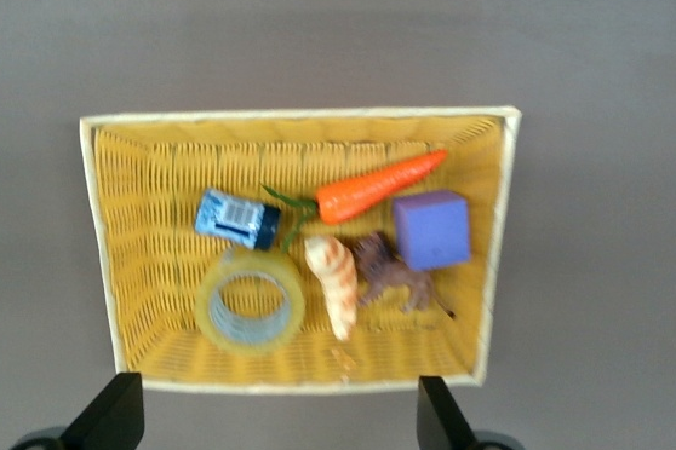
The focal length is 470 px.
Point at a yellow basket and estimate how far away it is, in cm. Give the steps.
Pixel: (149, 165)
Edge pixels: (100, 255), (499, 248)
Apparent size = sqrt((499 - 100)**2 + (255 - 248)**2) = 399 px
Physical size ~ 37.9 cm
Depth = focal length * physical size / apparent size = 470 * 37.9 / 399 = 44.6 cm
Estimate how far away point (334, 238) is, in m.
0.456
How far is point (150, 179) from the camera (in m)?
0.473
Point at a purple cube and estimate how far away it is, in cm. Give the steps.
Pixel: (431, 219)
Edge pixels: (427, 192), (438, 267)
Apparent size = sqrt((438 - 427)**2 + (267 - 192)**2) = 76 px
Physical size ~ 7.5 cm
Depth = focal length * physical size / apparent size = 470 * 7.5 / 76 = 46.4 cm
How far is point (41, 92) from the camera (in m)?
0.455
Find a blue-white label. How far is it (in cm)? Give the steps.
Pixel: (228, 217)
Edge pixels: (199, 209), (260, 227)
Apparent size = sqrt((260 - 199)**2 + (227 - 209)**2) = 64 px
Physical size ~ 6.0 cm
Depth = focal length * physical size / apparent size = 470 * 6.0 / 64 = 44.1 cm
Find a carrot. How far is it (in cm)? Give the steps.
Pixel: (343, 198)
Edge pixels: (319, 208), (426, 174)
Apparent size = sqrt((426 - 319)**2 + (208 - 174)**2) = 112 px
Physical size ~ 11.2 cm
Depth = focal length * physical size / apparent size = 470 * 11.2 / 112 = 47.0 cm
